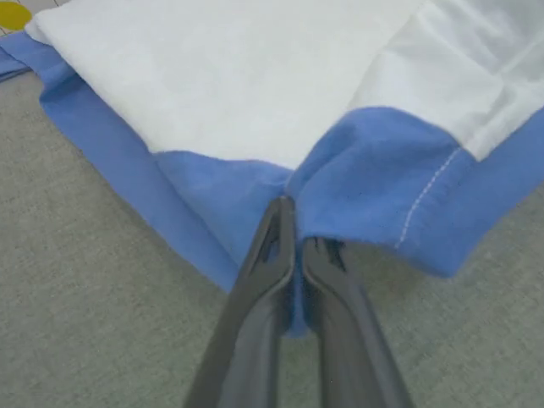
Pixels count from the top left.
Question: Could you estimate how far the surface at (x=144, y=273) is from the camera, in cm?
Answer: Approximately 17.3 cm.

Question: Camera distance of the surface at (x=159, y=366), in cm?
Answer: Approximately 15.4 cm.

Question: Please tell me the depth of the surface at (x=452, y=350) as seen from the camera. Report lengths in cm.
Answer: Approximately 14.5 cm.

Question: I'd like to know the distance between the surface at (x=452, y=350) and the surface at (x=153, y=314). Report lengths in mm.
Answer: Approximately 110 mm.

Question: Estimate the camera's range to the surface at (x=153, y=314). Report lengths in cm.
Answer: Approximately 16.4 cm.

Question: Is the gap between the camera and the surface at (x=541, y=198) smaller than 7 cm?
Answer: Nope.

